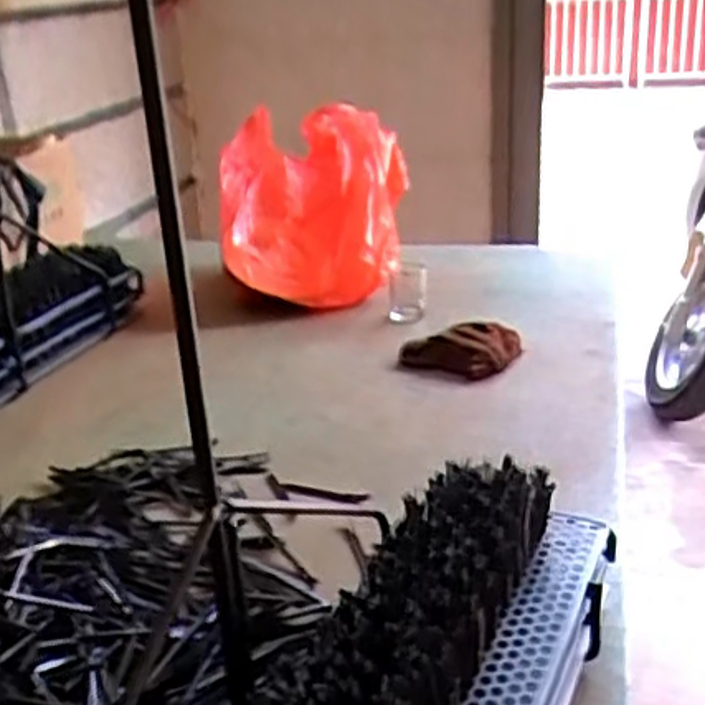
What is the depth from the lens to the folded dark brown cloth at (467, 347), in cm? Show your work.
Edge pixels: (399, 351), (522, 351)
Real size across the view ≈ 15.4 cm
Size in the image = 522 - 399 = 123 px
Focal length ≈ 940 px
Depth = focal length × real size / size in the image = 940 × 15.4 / 123 = 117.7 cm
